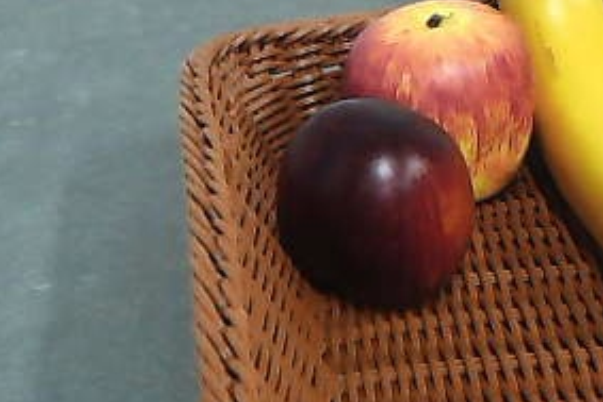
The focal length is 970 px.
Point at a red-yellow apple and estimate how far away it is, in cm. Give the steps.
Position in the image: (442, 56)
Edge pixels: (378, 17), (530, 138)
Span in the image = sqrt((530 - 378)^2 + (138 - 17)^2) = 194 px
True span: about 7.0 cm
Distance = focal length * true span / span in the image = 970 * 7.0 / 194 = 35.0 cm
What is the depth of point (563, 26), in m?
0.35
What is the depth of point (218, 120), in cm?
34.1
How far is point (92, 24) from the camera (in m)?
0.62
